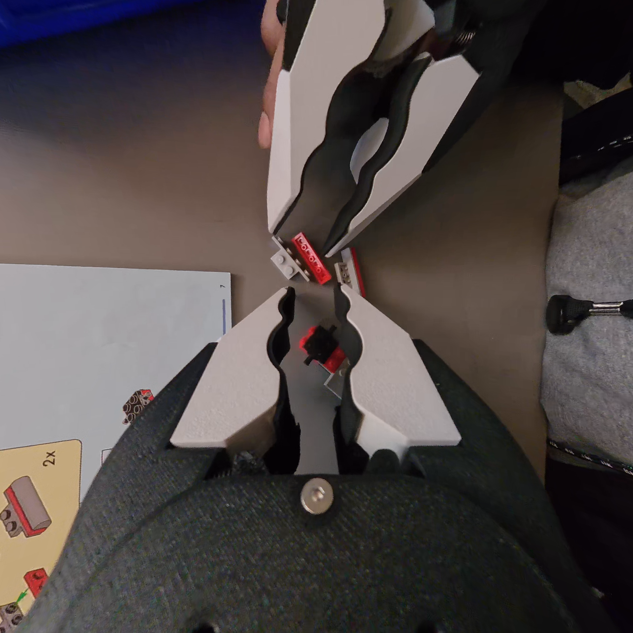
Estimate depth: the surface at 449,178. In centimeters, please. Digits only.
21.5
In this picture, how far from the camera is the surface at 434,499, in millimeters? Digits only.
50
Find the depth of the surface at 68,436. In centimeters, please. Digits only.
11.5
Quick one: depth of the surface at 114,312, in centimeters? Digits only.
12.6
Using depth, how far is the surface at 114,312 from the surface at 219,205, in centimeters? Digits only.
7.7
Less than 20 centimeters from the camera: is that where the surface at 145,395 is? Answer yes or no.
yes
